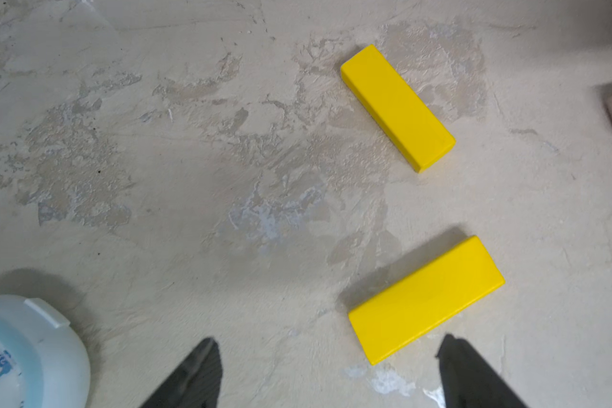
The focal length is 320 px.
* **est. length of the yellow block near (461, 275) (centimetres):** 9.0
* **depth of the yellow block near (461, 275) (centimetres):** 19.1
